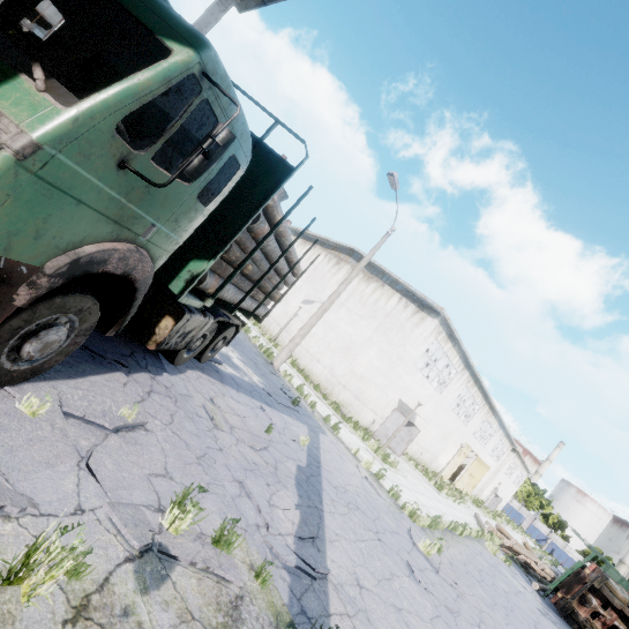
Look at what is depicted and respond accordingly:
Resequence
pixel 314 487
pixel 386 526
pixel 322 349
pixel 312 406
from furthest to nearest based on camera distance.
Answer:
1. pixel 322 349
2. pixel 312 406
3. pixel 386 526
4. pixel 314 487

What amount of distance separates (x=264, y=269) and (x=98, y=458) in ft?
16.3

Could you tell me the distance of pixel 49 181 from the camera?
8.36ft

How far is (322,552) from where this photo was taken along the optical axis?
5.70 m

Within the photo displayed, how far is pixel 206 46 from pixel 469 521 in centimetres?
2654

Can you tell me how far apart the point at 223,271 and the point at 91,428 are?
295 centimetres

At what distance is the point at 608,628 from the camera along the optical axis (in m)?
18.0

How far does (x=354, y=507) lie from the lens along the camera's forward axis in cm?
868

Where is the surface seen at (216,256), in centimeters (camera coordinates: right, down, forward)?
(-131, -77, 503)

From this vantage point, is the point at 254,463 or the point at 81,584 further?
the point at 254,463

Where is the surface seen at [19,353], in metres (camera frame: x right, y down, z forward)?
(-2.81, 0.38, 3.64)

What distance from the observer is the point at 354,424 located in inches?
786

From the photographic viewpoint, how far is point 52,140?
237cm

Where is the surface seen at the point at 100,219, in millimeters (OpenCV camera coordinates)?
(-1776, -788, 3167)

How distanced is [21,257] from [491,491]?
5561 cm

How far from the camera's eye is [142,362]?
22.7 feet

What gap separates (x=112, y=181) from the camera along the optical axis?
2977 millimetres

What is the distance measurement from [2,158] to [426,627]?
8098 mm

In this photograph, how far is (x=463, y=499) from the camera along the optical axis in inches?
1083

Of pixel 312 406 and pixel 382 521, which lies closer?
pixel 382 521

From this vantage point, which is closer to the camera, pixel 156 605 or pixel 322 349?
pixel 156 605

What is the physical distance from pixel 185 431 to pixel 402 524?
7.66m

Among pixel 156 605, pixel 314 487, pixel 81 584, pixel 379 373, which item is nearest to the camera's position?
pixel 81 584
